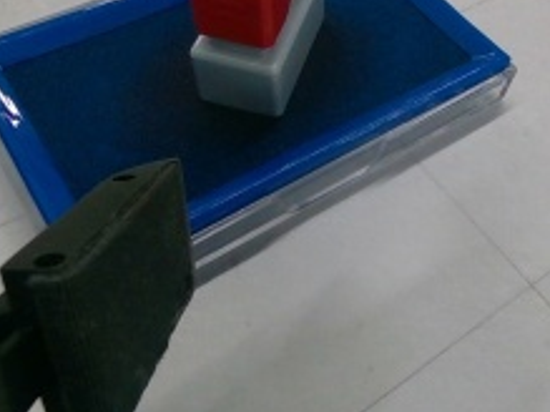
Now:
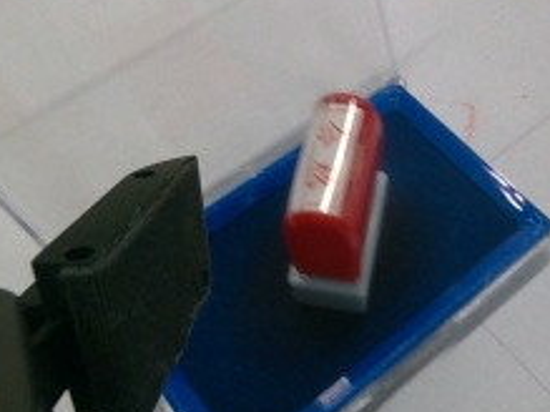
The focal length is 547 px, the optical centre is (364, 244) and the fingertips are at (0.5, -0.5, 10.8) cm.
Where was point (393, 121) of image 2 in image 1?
out of view
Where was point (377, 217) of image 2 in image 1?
[306, 8]
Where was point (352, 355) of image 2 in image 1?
[259, 157]
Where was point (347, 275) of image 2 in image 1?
[259, 41]
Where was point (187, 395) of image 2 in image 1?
[46, 174]
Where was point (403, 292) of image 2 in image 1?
[327, 104]
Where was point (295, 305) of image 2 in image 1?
[198, 102]
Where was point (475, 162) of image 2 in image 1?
out of view
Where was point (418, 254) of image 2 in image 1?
[351, 71]
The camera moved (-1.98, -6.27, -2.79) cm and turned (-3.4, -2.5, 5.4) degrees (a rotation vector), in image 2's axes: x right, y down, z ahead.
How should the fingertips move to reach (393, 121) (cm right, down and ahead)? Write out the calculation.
Same point in image 1: out of view, so can't triangulate
Estimated depth ≈ 20.6 cm
Right of the camera = (x - centre x) * depth / focal length = (393 - 364) * 20.6 / 547 = 1.1 cm
Down from the camera = (y - centre y) * depth / focal length = (121 - 244) * 20.6 / 547 = -4.6 cm
Offset = (right, down, depth) - fingertips = (1.1, -4.6, 20.6) - (0.5, -0.5, 10.8) = (0.6, -4.1, 9.8) cm
Between the fingers? no
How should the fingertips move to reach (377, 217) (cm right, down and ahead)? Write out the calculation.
Same point in image 1: (306, 8)
Lens distortion: small
Corrected for the turn = (306, 8) rotated by (3.4, 2.5, -5.4) degrees = (305, -25)
Parallax in y = -25 - 217 = -242 px
Pixels from centre = -25 - 244 = -269 px
Depth = (focal length * move down - pixels from centre * move ahead) / parallax = (547 * (-6.27) - (-269) * (-2.79)) / (-242) = (-3429.69 - 750.51) / (-242) = -4180.2 / (-242) = 17.3 cm
Right of the camera = (x - centre x) * depth / focal length = (377 - 364) * 17.3 / 547 = 0.4 cm
Down from the camera = (y - centre y) * depth / focal length = (217 - 244) * 17.3 / 547 = -0.9 cm
Offset = (right, down, depth) - fingertips = (0.4, -0.9, 17.3) - (0.5, -0.5, 10.8) = (-0.1, -0.4, 6.5) cm
Between the fingers? no
